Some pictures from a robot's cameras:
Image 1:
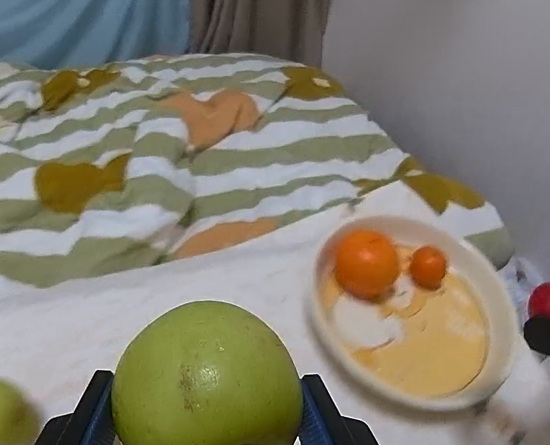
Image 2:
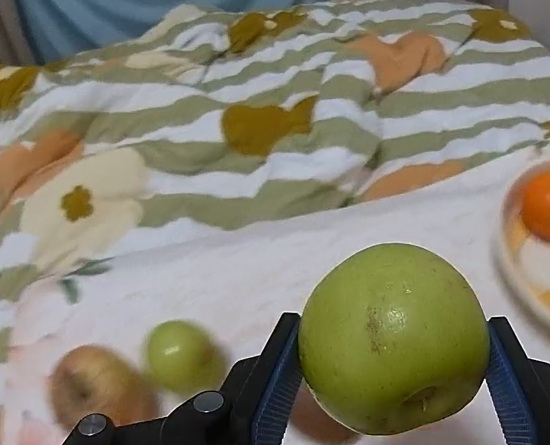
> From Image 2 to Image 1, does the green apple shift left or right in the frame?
left
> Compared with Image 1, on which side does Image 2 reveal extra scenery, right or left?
left
